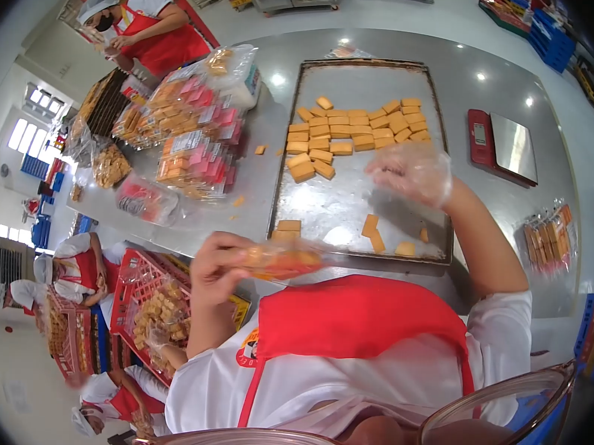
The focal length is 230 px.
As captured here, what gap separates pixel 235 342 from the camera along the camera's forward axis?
0.259 metres

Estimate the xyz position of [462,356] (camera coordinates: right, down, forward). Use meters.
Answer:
(0.168, 0.133, 0.154)

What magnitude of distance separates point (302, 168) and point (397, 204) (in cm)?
17.8

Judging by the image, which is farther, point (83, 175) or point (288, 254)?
point (83, 175)

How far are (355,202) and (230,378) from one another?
0.326 metres

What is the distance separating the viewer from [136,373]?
0.933 metres

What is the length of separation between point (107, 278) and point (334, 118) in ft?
5.425

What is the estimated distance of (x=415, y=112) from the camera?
372 mm

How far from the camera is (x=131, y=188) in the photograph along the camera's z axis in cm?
42.4

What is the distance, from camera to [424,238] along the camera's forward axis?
0.334 meters

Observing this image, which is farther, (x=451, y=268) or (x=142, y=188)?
(x=142, y=188)

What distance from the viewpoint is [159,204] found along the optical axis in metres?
0.521

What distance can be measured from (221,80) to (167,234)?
0.436m

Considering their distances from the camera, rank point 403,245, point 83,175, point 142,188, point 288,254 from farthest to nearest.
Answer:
point 83,175 > point 142,188 > point 403,245 > point 288,254

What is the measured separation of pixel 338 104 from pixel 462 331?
467 mm

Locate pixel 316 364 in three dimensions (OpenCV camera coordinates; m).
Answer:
(0.020, 0.140, 0.193)

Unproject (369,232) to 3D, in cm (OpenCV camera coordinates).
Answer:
(11.9, 1.6, 36.4)

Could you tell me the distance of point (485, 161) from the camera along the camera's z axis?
0.339 metres

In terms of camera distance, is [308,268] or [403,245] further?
[403,245]

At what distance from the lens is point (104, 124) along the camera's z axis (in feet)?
2.170

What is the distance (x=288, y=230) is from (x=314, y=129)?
199 millimetres

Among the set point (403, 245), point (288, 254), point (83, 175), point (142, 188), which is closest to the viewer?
point (288, 254)

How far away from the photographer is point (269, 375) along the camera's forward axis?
7.51 inches
